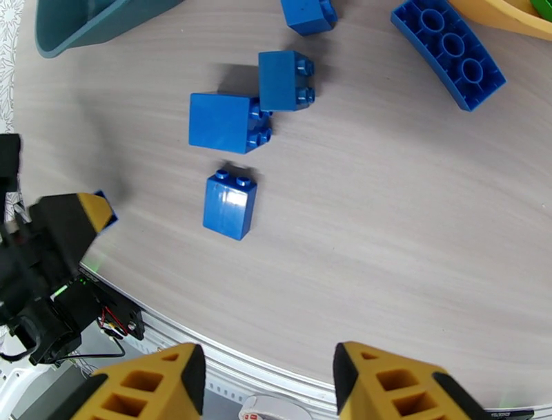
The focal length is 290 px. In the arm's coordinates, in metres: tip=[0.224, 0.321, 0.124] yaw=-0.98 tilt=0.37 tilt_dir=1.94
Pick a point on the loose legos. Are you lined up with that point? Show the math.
Loose legos: at (230, 206)
Where the gripper would land: (337, 225)
Gap right in the image ≈ -0.068 m
Gap up in the image ≈ 0.010 m
Image right, in the arm's axes = (cos(yaw), sin(yaw)) = (cos(-0.98), sin(-0.98)) = (0.557, -0.830)
Image up, in the arm's axes = (-sin(yaw), cos(yaw)) = (0.830, 0.557)
Move = gap right × image right + gap up × image up = -0.068 × (0.557, -0.830) + 0.010 × (0.830, 0.557) = (-0.030, 0.062) m
Goal = tip + move = (0.224, 0.321) + (-0.030, 0.062) = (0.194, 0.383) m
Distance to move = √((-0.030)² + 0.062²) = 0.069 m
Lined up (within 0.02 m)? 0.069 ≥ 0.02, so no
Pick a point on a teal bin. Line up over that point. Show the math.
Teal bin: at (69, 41)
Where the gripper would land: (337, 225)
Gap right in the image ≈ -0.160 m
Gap up in the image ≈ 0.137 m
Image right, in the arm's axes = (cos(yaw), sin(yaw)) = (cos(-0.98), sin(-0.98)) = (0.557, -0.830)
Image up, in the arm's axes = (-sin(yaw), cos(yaw)) = (0.830, 0.557)
Move = gap right × image right + gap up × image up = -0.160 × (0.557, -0.830) + 0.137 × (0.830, 0.557) = (0.025, 0.209) m
Goal = tip + move = (0.224, 0.321) + (0.025, 0.209) = (0.249, 0.530) m
Distance to move = √(0.025² + 0.209²) = 0.210 m
Lined up already (within 0.02 m)? 0.210 ≥ 0.02, so no
